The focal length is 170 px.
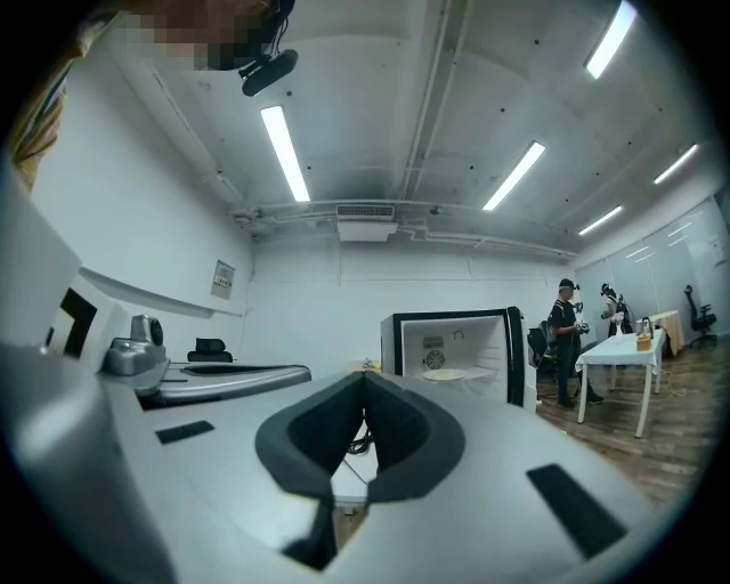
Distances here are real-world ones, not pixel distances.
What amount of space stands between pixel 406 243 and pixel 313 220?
1.690 metres

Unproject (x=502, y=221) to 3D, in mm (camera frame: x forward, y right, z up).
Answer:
(2957, 2908, 1431)

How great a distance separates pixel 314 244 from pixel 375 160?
5.695 ft

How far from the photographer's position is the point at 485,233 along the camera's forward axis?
2.913 m

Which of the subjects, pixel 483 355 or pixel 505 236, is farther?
pixel 505 236

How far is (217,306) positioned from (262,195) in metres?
1.776

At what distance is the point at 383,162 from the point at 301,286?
225.9 cm

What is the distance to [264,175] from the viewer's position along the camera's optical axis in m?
1.883

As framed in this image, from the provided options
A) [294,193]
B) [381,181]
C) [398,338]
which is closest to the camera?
[398,338]

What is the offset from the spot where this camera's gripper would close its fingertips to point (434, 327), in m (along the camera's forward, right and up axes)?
(0.559, 0.286, -0.105)

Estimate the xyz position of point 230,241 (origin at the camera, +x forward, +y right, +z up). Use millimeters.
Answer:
(2265, -2121, 756)

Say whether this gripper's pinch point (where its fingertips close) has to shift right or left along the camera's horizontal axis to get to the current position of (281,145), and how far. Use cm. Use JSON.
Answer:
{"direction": "left", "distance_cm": 72.4}

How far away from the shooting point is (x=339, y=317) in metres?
2.699

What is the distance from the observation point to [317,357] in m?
2.522

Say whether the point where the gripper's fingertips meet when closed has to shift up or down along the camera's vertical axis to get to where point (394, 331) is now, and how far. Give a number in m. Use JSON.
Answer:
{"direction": "down", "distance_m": 0.064}

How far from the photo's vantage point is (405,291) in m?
2.806

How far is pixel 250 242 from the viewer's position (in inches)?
109.12

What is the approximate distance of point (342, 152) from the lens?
1.812m

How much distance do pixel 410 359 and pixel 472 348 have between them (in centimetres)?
27.0

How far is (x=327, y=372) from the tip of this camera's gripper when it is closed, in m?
2.718

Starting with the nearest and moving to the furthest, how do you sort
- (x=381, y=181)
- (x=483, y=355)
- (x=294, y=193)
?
(x=483, y=355)
(x=294, y=193)
(x=381, y=181)

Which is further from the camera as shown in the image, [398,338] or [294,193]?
[294,193]

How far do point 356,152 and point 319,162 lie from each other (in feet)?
1.640

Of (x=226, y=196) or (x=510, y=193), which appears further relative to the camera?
(x=510, y=193)

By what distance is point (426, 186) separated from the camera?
2.497 metres

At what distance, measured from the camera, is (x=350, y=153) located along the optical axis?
72.17 inches

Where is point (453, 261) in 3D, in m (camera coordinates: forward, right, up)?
(2.930, 1.606, 0.500)
